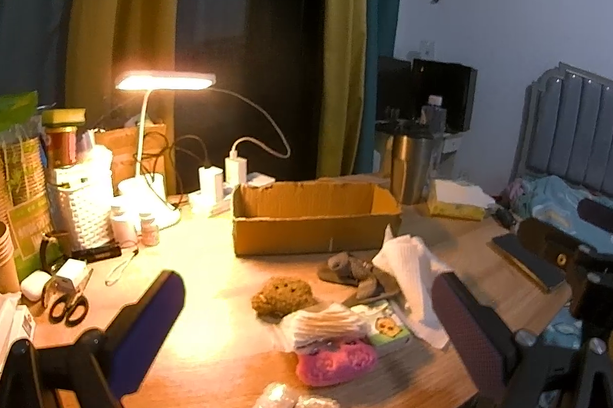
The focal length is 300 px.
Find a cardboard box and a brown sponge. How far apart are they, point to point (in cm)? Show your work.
Cardboard box: pixel (276, 226), depth ≈ 41.4 cm
Brown sponge: pixel (281, 296), depth ≈ 32.4 cm
Offset across the image ≈ 7.2 cm
Depth offset = 41.4 - 32.4 = 9.0 cm
Distance = sqrt(offset across the image^2 + depth offset^2) = sqrt(7.2^2 + 9.0^2) = 11.5 cm
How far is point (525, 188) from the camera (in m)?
1.52
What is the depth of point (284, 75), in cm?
119.0
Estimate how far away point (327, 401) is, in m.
0.19
